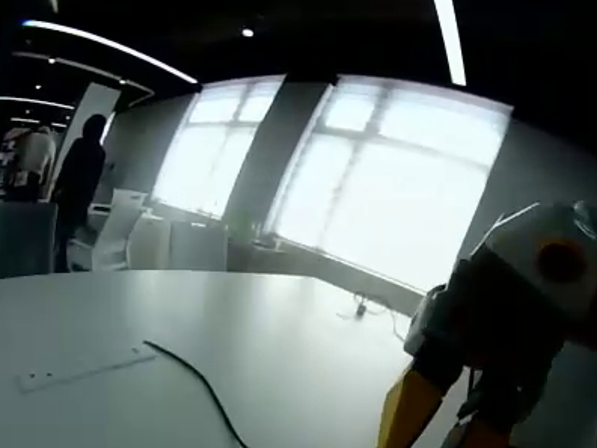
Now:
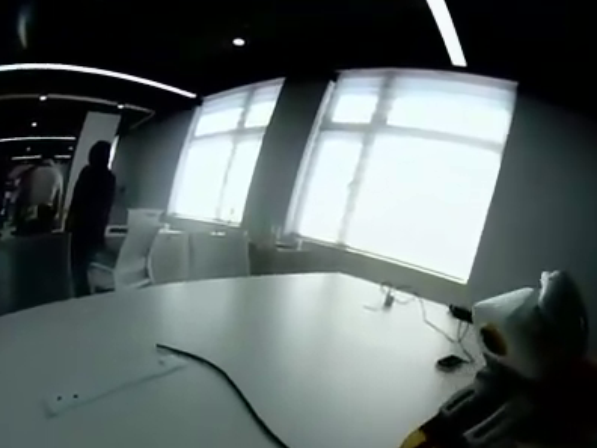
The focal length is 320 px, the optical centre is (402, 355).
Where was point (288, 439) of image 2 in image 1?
[256, 440]
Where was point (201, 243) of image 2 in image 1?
[181, 233]
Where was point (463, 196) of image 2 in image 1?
[445, 214]
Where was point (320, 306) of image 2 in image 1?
[293, 310]
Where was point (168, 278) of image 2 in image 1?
[145, 264]
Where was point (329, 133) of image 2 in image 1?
[321, 136]
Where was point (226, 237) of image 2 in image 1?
[207, 229]
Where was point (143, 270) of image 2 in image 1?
[122, 253]
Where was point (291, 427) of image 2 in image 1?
[260, 428]
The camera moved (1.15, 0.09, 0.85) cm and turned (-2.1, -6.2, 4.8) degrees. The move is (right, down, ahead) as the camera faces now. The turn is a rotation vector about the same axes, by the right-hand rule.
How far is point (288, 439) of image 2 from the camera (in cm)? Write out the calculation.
Match in image 1: (256, 440)
Lens distortion: too large to triangulate
Depth by eye ≈ 42.7 cm
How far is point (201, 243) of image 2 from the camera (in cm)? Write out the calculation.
Match in image 1: (181, 233)
Lens distortion: too large to triangulate
Depth by eye ≈ 149.5 cm
